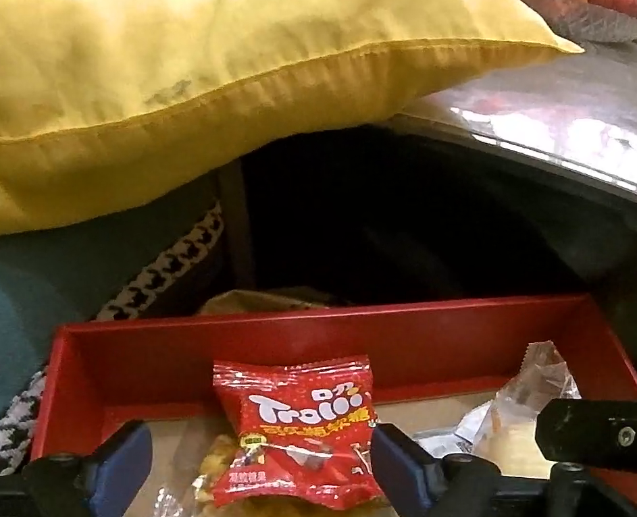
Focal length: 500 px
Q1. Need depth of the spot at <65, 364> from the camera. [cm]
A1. It's roughly 20.3 centimeters from the lens.

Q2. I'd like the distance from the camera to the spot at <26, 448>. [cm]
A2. 19.8 centimeters, roughly.

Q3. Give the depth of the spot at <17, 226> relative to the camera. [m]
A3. 0.184 meters from the camera.

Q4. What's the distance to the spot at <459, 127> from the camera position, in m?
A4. The spot at <459, 127> sits about 0.233 meters away.

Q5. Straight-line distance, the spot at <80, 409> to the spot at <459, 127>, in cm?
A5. The distance is about 22.6 centimeters.

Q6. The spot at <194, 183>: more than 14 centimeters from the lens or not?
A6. Yes

